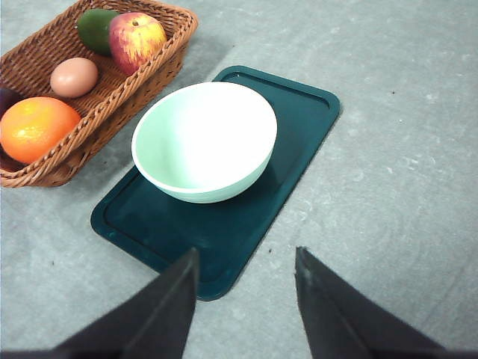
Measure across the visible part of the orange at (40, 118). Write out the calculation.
Actual size ≈ 7.3 cm
Edge pixels: (5, 151), (60, 101)
Apparent size = √((60 − 5)² + (151 − 101)²) = 74 px
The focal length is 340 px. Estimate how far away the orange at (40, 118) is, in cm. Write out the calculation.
Depth = focal length × actual size / apparent size = 340 × 7.3 / 74 = 33.5 cm
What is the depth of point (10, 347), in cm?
28.2
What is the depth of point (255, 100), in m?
0.324
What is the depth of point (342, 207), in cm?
32.0
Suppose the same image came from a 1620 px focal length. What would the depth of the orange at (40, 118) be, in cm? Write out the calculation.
Depth = focal length × actual size / apparent size = 1620 × 7.3 / 74 = 159.8 cm
